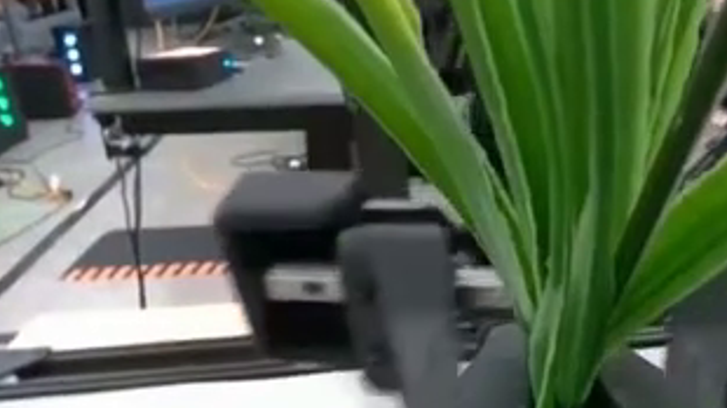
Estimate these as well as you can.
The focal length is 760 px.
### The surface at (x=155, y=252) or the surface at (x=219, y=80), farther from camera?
the surface at (x=155, y=252)

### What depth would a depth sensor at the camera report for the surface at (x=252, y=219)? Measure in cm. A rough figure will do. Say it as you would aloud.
twenty centimetres

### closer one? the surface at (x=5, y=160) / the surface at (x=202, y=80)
the surface at (x=202, y=80)

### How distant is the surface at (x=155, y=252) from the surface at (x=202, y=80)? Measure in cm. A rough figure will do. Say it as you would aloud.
two hundred twelve centimetres

